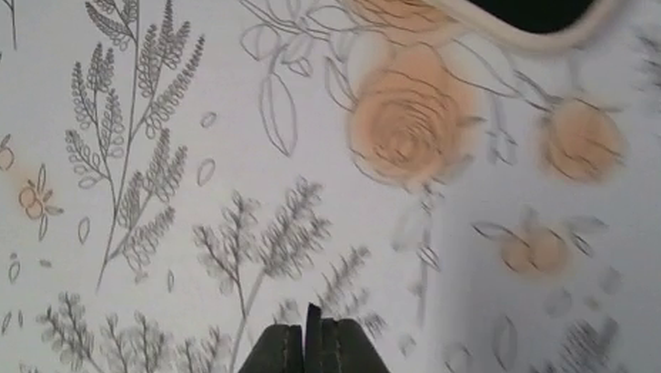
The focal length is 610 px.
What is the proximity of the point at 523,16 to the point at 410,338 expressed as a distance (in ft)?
0.253

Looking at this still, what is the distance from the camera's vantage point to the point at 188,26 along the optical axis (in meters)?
0.153

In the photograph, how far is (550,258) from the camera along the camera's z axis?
0.142m

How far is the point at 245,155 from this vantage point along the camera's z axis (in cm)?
15.2

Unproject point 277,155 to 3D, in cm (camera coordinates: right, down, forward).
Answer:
(-1.3, -0.8, 15.1)

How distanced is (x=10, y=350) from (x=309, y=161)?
0.318 ft

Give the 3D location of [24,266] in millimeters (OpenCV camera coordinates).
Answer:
(-83, 22, 163)

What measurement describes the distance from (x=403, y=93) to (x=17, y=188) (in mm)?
106

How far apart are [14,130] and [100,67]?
0.030m

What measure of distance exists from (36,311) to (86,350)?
0.70 inches

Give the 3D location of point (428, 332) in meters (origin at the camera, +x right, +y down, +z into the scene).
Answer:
(0.023, 0.034, 0.147)

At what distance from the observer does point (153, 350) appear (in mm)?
158

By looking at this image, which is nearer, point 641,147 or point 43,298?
point 641,147

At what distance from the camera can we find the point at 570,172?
0.460 feet

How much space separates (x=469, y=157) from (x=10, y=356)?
131 millimetres

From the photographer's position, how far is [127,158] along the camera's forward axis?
6.20 inches

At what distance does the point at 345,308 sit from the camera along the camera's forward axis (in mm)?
150

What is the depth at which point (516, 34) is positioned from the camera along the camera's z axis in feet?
0.425

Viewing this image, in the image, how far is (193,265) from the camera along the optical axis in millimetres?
155

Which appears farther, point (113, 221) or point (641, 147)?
point (113, 221)

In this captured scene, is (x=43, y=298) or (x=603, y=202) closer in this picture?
(x=603, y=202)
